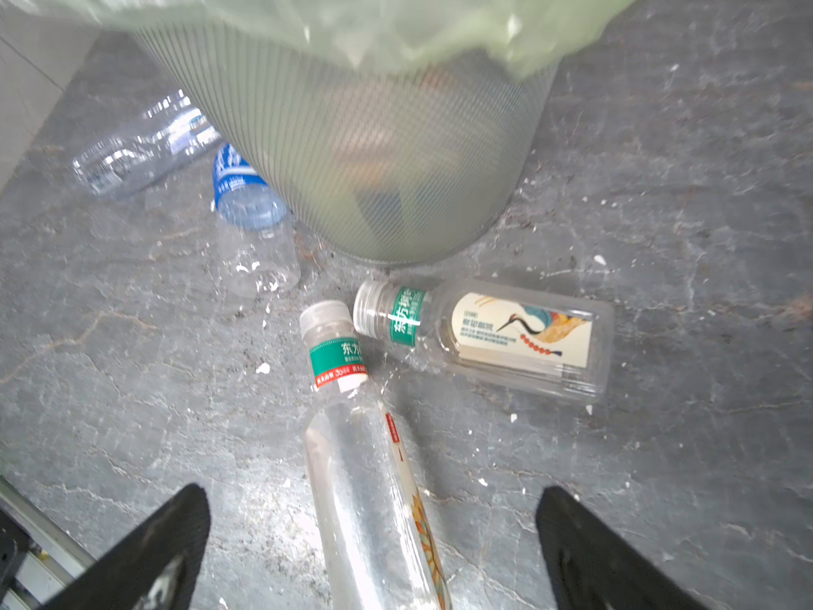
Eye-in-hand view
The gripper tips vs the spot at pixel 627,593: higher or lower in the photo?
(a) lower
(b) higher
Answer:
b
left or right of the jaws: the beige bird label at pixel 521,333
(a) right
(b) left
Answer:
a
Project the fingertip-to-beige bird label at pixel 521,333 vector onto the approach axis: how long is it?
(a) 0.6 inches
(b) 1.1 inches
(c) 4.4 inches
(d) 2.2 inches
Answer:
c
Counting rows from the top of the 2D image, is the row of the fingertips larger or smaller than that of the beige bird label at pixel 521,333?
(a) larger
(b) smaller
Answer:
a
